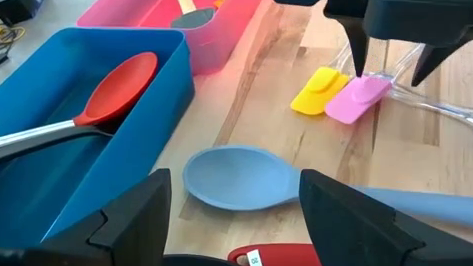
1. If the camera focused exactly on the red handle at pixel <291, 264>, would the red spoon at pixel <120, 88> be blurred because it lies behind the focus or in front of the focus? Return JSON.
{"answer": "behind the focus"}
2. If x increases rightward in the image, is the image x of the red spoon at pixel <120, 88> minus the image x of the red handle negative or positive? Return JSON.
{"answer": "negative"}
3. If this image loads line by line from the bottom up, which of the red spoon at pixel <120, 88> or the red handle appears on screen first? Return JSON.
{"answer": "the red handle"}
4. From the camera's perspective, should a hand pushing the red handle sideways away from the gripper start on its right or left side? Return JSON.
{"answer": "left"}
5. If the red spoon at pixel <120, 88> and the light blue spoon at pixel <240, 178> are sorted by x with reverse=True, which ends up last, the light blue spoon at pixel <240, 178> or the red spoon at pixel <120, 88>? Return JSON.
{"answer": "the red spoon"}
